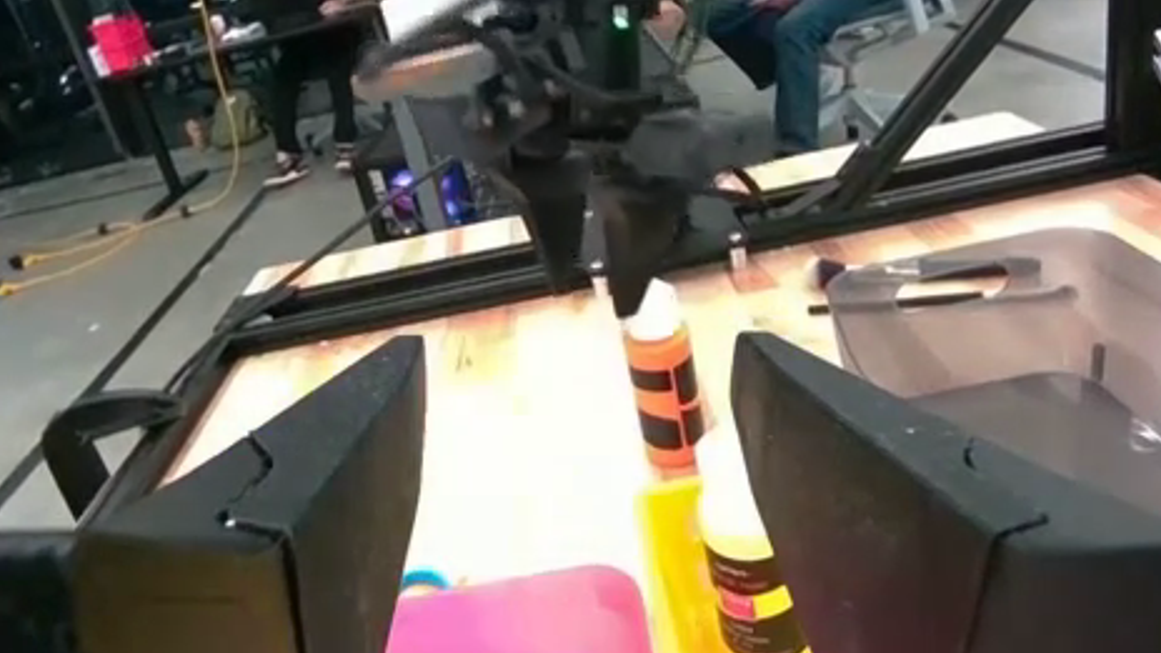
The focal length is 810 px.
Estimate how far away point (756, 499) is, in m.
0.099
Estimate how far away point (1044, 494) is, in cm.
6.4
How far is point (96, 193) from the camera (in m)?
4.848
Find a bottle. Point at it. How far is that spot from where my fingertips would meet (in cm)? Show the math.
Where the fingertips would meet: at (593, 374), depth ≈ 11.0 cm
Bottle: at (654, 329), depth ≈ 40.7 cm
Ahead = object depth - fingertip depth = 40.7 - 11.0 = 29.7 cm
Right of the fingertips ≈ 5.8 cm
Down from the fingertips ≈ 2.9 cm
Total distance = √(ahead² + right² + down²) = √(29.7² + 5.8² + 2.9²) = 30.4 cm
